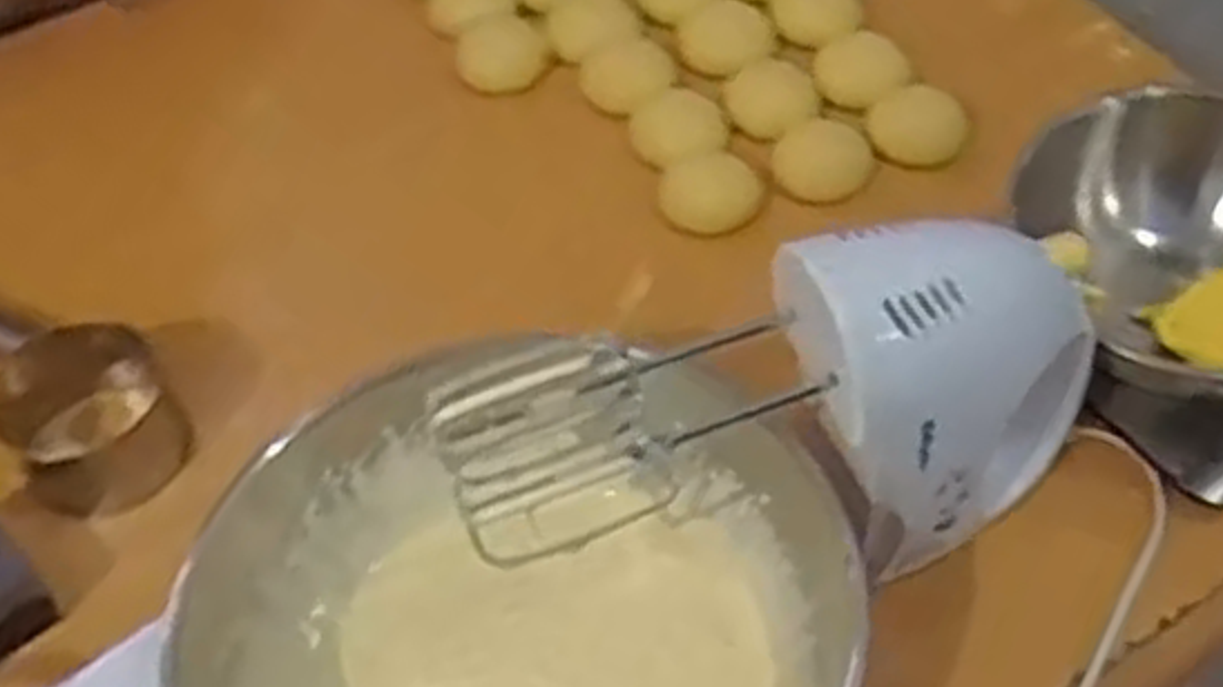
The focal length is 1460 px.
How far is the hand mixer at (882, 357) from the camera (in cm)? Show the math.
Opposite edges: (482, 557), (1087, 302)
True span: about 28.1 cm
Apparent span = sqrt((1087 - 482)^2 + (557 - 302)^2) = 657 px
Distance from the camera = focal length * true span / apparent span = 1460 * 28.1 / 657 = 62.4 cm
